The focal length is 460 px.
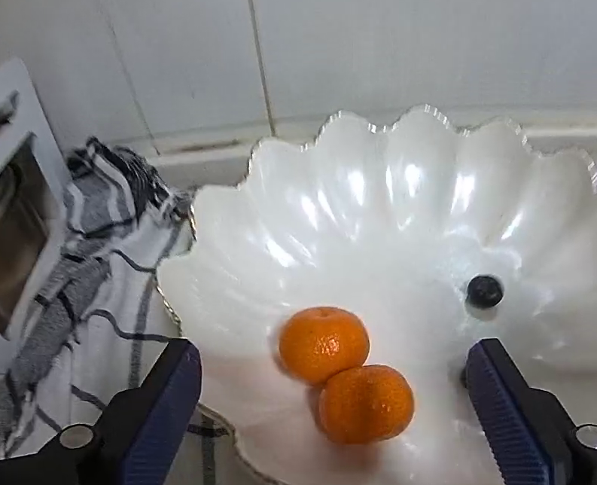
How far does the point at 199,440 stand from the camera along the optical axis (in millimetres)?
237

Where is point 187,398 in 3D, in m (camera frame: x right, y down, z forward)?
(-0.028, 0.039, 0.108)

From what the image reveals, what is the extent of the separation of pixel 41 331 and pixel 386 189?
0.862 feet

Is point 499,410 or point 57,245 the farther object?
point 57,245

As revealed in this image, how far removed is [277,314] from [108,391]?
0.12 meters

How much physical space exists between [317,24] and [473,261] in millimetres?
198

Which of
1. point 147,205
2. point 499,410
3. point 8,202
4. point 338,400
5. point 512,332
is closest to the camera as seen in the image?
point 499,410

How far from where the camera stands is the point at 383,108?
34.6 centimetres

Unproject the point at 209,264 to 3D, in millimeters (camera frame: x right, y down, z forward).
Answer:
(-51, 13, 263)

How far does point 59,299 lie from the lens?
0.29 metres

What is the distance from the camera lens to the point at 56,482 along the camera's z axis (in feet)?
0.21

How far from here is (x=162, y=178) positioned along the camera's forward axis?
0.37 m

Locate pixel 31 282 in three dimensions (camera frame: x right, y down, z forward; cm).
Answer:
(-20.4, 3.2, 31.1)

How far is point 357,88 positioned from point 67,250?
0.26 metres

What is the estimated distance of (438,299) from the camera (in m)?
0.28

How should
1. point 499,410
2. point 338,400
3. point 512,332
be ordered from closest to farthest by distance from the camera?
1. point 499,410
2. point 338,400
3. point 512,332

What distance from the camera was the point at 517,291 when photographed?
0.27m

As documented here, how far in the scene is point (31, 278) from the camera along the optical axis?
31.5cm

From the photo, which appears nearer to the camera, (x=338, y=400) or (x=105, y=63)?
(x=338, y=400)

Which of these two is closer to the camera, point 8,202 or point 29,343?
point 29,343

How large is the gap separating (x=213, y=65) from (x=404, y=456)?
29.0 cm

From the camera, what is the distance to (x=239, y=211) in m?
0.29

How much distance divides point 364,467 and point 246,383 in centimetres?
7.1
